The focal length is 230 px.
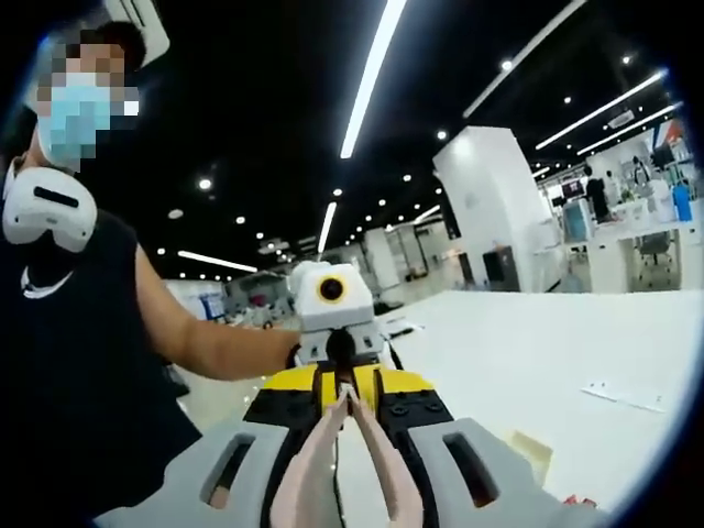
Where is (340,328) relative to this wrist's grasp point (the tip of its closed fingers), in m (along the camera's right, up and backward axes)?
(-0.019, -0.009, -0.108)

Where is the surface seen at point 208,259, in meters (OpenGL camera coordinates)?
(-3.607, 0.176, -5.292)

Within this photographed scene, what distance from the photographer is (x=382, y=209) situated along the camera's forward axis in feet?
18.37

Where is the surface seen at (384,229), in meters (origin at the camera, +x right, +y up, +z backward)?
(0.939, 0.934, -5.878)

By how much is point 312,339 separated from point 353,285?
0.07m

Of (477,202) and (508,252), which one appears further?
(477,202)

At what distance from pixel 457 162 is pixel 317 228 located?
3774mm

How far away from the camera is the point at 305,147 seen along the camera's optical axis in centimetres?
269.5

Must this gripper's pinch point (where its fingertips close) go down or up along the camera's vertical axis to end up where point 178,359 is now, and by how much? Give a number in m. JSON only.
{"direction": "down", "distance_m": 0.104}

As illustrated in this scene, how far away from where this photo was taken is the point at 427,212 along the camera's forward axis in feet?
17.83

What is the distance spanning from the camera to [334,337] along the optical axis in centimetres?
23.5

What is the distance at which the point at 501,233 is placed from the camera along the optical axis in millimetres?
2538

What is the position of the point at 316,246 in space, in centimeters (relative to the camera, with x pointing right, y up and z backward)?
(-80.6, 48.4, -594.4)

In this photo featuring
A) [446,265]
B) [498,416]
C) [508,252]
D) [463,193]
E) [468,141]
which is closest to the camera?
[498,416]

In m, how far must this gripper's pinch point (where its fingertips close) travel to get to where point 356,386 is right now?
0.03

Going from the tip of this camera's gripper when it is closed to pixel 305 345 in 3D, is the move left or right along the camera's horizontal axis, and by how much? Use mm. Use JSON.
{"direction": "left", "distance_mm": 52}

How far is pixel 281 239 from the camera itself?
230.21 inches

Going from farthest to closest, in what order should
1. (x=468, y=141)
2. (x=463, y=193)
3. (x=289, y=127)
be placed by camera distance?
(x=463, y=193) → (x=468, y=141) → (x=289, y=127)

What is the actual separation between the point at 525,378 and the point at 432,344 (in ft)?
1.75

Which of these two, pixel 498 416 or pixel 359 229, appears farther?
pixel 359 229

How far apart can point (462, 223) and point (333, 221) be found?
314.2 cm

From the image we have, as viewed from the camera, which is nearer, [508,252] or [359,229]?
[508,252]

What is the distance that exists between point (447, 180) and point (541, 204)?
159.7cm

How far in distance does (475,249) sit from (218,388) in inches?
180.37

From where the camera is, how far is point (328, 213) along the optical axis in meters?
4.96

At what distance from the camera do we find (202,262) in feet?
17.25

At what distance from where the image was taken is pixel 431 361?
2.691ft
